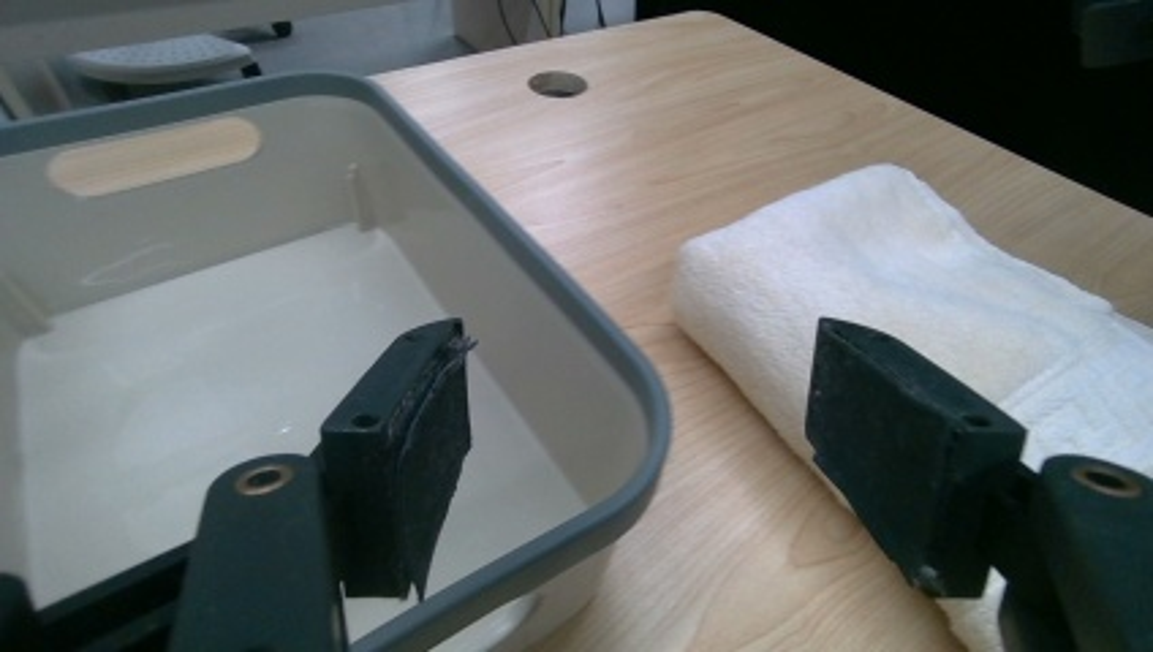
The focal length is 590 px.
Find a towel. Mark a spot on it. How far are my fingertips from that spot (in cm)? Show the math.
Where the fingertips would meet: pixel (627, 365), depth ≈ 11.4 cm
Towel: pixel (857, 251), depth ≈ 26.9 cm
Ahead = object depth − fingertip depth = 26.9 − 11.4 = 15.5 cm
Right of the fingertips ≈ 11.9 cm
Down from the fingertips ≈ -4.2 cm
Straight-line distance = √(ahead² + right² + down²) = √(15.5² + 11.9² + (-4.2)²) = 20.0 cm
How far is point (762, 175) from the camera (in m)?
0.407
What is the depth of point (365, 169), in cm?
31.0
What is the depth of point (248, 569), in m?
0.053
